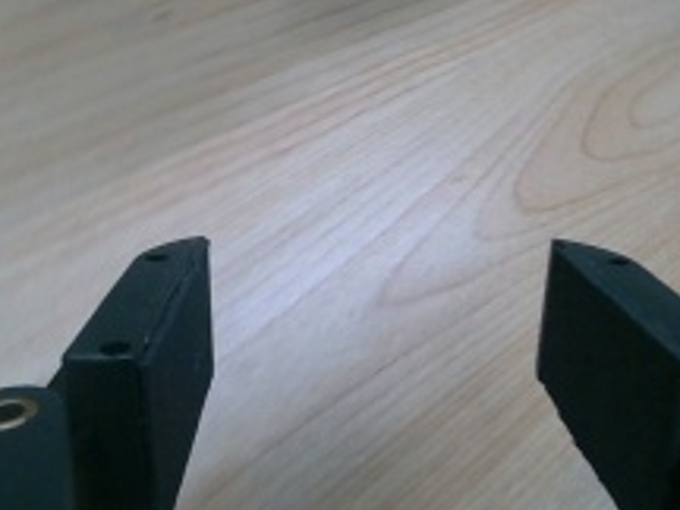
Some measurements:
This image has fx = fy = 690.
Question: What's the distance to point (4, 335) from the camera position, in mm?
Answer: 130 millimetres

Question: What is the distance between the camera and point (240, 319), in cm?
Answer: 14.0 centimetres

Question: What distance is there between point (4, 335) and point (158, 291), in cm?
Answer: 6.5 centimetres

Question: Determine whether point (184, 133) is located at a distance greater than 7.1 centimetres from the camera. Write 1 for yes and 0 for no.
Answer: 1

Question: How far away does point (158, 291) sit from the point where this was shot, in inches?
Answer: 3.3 inches

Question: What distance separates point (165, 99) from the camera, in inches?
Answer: 6.8 inches

